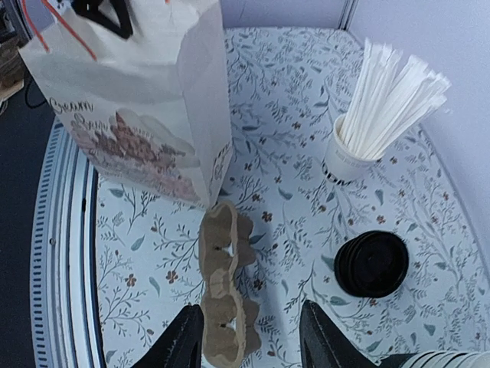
Operator: Sighting down the gripper, is the bag at (x=143, y=109) within 5 cm of that line?
Robot: No.
Operator: to reach the brown cup carrier at (x=227, y=343) do the jaws go right?
Robot: No.
Operator: Tell me how much farther the gripper must advance to line up with the brown cup carrier at (x=227, y=343).
Robot: 9.6 cm.
Operator: Find the distance between the bag at (x=143, y=109) and the camera.
Robot: 21.9 cm.
